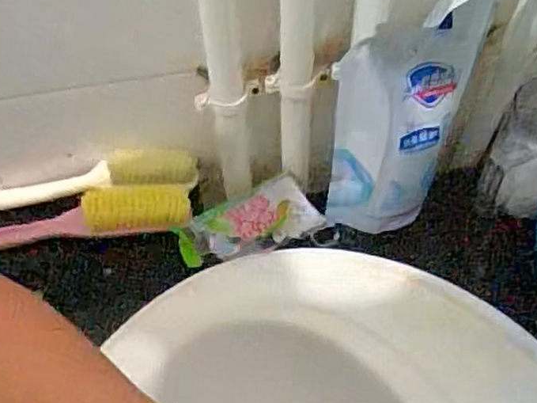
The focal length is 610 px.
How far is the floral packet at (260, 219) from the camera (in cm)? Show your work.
Edges: (182, 257), (307, 198)
Real size ≈ 11.6 cm
Size in pixels = √((307 − 182)² + (257 − 198)²) = 138 px
Distance = focal length × real size / size in pixels = 610 × 11.6 / 138 = 51.3 cm
